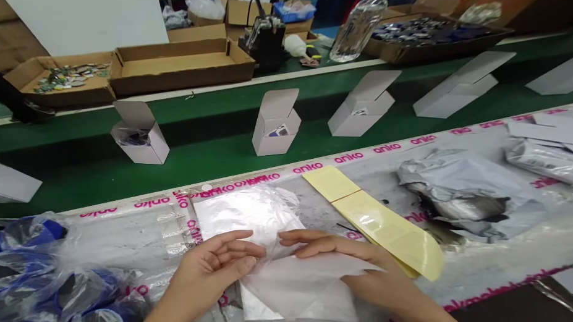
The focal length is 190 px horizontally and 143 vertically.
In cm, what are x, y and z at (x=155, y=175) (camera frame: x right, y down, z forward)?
(-27.5, 3.7, 35.6)

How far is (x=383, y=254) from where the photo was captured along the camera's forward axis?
0.782 ft

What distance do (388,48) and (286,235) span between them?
34.44 inches

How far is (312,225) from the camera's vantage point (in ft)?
1.11

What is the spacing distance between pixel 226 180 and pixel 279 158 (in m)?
0.15

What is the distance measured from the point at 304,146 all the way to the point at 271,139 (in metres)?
0.12

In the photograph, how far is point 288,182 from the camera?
0.39 meters

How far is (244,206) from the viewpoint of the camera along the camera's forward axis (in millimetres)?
316

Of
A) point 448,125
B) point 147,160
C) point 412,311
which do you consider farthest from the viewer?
point 448,125

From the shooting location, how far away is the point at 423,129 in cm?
69.3

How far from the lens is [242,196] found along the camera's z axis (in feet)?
1.07

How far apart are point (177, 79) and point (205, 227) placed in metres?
0.56

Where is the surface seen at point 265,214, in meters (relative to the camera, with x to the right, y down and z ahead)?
(-0.032, 0.116, 0.317)

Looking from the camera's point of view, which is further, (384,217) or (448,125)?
(448,125)

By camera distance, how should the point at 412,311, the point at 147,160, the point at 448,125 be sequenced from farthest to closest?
the point at 448,125 > the point at 147,160 > the point at 412,311

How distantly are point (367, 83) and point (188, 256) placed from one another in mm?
506

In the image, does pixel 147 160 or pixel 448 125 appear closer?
pixel 147 160

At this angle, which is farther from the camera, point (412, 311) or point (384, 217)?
point (384, 217)

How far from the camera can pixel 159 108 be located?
19.18 inches

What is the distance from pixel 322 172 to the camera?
423 millimetres

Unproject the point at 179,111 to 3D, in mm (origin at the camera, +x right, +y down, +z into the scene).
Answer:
(-280, -185, 487)

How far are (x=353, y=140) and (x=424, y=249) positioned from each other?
31.8 cm

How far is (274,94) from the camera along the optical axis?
36.9 centimetres
